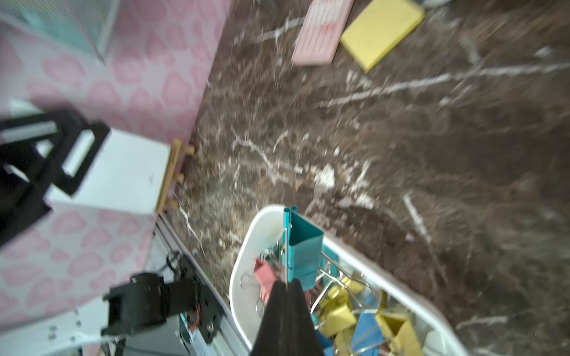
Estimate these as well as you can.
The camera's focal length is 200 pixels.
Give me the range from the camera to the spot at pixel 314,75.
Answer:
The depth is 33.2 centimeters.
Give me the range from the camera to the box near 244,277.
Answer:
The depth is 29.1 centimeters.
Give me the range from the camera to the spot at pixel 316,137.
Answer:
The depth is 31.0 centimeters.
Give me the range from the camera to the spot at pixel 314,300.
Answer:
The depth is 24.3 centimeters.
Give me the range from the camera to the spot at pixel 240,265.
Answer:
The depth is 28.4 centimeters.
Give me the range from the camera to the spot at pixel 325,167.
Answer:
The depth is 29.1 centimeters.
